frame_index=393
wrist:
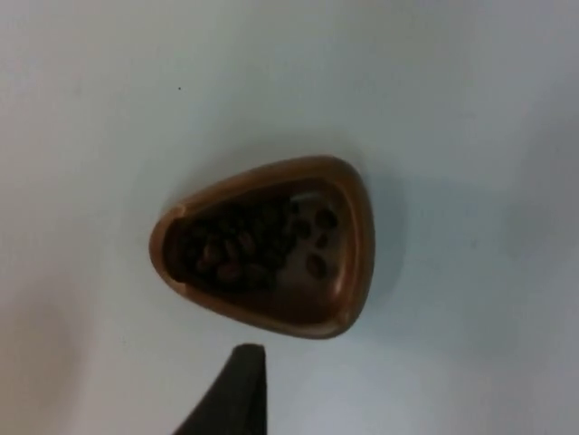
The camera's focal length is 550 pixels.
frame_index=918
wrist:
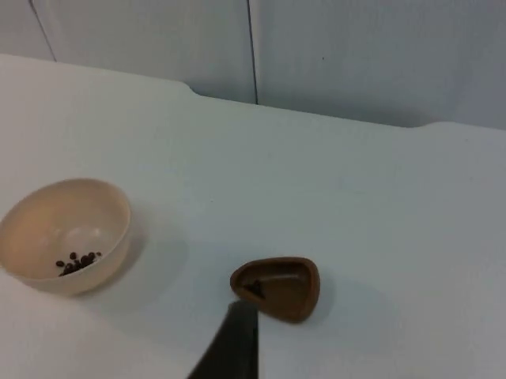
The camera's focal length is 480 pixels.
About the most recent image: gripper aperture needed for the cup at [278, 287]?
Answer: 91 mm
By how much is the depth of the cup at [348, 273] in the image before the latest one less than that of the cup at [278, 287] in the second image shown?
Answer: 289 mm
